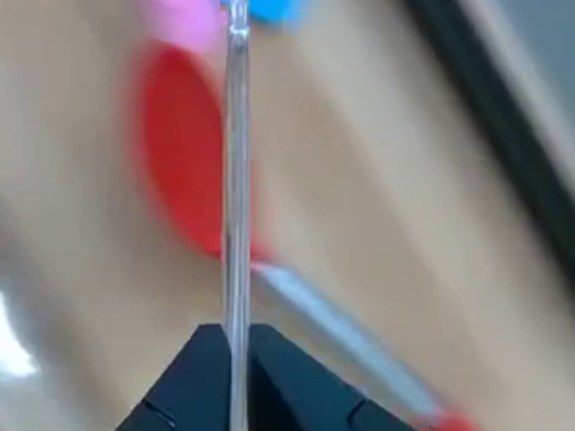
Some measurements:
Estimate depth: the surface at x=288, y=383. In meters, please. approx. 0.082 m
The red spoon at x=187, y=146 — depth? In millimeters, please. approx. 260 mm
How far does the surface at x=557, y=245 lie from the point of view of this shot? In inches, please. approx. 12.6 in
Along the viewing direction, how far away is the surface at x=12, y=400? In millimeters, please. approx. 265 mm
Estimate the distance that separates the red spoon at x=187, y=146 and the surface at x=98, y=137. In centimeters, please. approx. 5.4 cm
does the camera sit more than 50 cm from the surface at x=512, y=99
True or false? false
